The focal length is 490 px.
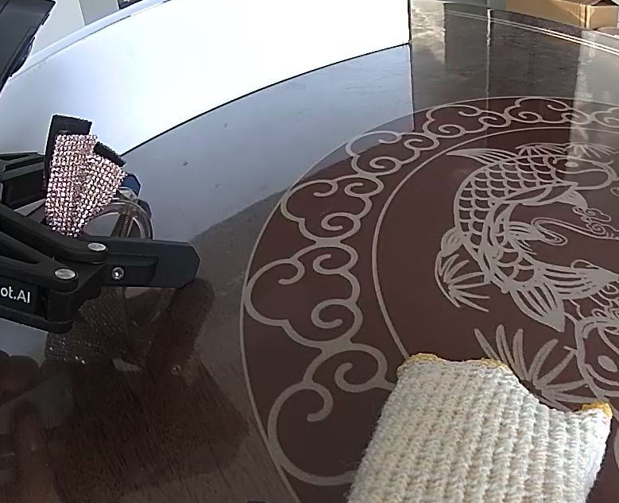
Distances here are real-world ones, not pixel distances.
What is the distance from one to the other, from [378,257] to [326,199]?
0.04 m

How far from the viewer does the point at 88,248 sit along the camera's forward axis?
140 millimetres

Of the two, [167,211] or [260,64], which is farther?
[260,64]

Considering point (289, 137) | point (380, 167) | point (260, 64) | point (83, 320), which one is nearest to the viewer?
point (83, 320)

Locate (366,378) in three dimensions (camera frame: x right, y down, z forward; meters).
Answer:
(0.014, 0.031, 0.115)

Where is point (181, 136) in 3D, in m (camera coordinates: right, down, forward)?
(-0.079, -0.071, 0.284)

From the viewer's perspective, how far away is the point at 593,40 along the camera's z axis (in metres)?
0.35

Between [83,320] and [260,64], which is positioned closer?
[83,320]

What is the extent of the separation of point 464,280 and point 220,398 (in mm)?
74

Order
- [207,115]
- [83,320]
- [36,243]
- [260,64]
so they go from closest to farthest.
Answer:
[36,243]
[83,320]
[207,115]
[260,64]

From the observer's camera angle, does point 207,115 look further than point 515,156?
Yes

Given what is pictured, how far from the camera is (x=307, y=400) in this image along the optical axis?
0.11 m

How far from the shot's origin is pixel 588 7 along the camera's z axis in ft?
7.17

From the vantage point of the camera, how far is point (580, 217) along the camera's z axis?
0.15 metres

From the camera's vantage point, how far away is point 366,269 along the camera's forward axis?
0.482 feet

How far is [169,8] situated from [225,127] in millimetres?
152

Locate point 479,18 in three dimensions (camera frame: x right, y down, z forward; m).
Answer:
(0.147, -0.240, 0.432)

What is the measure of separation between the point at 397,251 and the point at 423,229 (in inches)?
0.54

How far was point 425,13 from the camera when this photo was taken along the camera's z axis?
1.546ft

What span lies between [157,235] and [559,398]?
15.9 centimetres

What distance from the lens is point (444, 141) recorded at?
0.678 ft

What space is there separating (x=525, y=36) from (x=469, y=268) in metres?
0.32

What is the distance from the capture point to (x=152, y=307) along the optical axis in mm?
159
